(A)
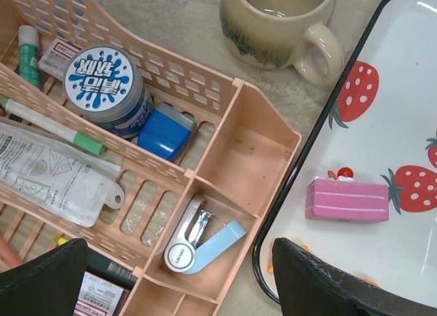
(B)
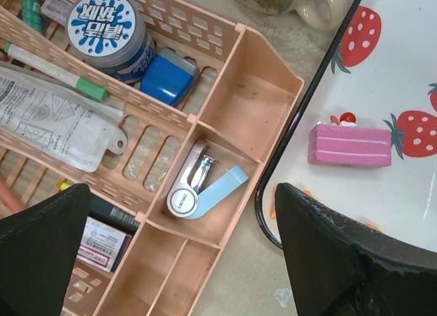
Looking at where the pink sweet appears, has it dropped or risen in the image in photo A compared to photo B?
dropped
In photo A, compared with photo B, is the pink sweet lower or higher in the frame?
lower
